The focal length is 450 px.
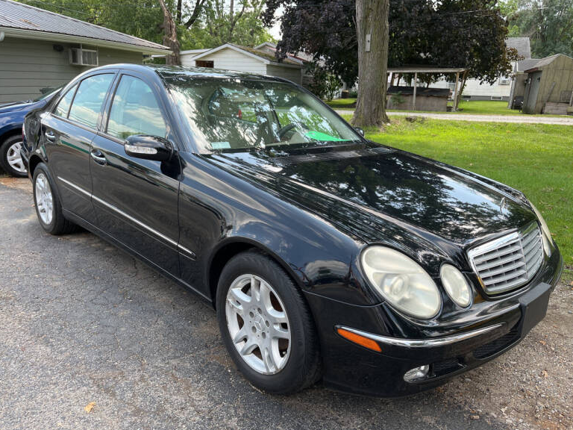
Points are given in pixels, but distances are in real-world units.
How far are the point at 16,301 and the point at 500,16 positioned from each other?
28201 millimetres

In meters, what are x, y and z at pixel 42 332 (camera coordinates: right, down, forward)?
(-1.53, 0.74, 2.86)

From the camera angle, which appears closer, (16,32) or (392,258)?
(392,258)

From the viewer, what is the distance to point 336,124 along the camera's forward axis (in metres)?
3.81

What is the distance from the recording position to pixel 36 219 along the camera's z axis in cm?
508

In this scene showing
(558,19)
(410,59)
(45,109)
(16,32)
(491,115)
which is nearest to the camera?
(45,109)

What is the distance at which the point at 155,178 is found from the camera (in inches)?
112

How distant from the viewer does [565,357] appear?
2.69 m

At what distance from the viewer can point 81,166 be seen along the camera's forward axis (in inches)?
142

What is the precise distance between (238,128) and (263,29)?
4570 centimetres

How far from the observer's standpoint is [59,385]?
2364 mm

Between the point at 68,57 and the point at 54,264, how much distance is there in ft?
33.0

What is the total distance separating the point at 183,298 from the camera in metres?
3.35

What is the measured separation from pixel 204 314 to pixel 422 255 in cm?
170

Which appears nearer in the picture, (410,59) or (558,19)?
(410,59)

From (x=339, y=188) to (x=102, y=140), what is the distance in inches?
75.3

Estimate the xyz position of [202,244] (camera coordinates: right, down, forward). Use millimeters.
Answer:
(-465, 164, 2526)

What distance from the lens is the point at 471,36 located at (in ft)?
79.6

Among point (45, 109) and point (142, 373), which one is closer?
point (142, 373)

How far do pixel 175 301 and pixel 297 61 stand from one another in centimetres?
3031

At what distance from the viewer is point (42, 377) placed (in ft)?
7.96

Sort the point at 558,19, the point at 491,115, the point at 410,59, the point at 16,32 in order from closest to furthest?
1. the point at 16,32
2. the point at 491,115
3. the point at 410,59
4. the point at 558,19

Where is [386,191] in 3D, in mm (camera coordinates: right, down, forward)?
(561, -132, 2558)
